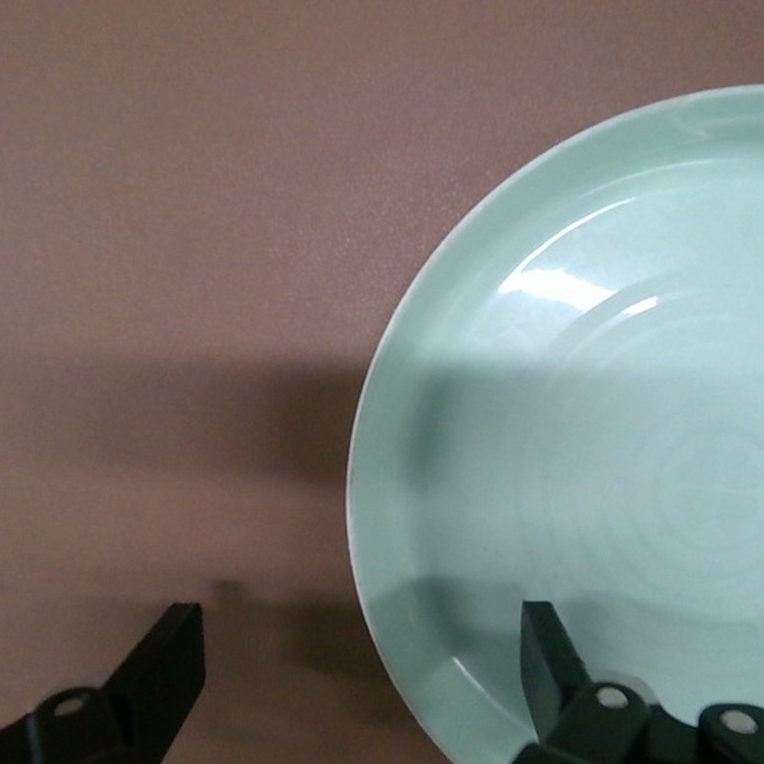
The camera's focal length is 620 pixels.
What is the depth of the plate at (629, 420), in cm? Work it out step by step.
Physical size ≈ 13.9 cm
Edges: (625, 115), (625, 674)
Size in the image = 674 − 115 = 559 px
Distance = focal length × physical size / size in the image = 620 × 13.9 / 559 = 15.4 cm
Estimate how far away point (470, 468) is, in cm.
15.8
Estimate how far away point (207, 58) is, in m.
0.15
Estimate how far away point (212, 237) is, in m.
0.16
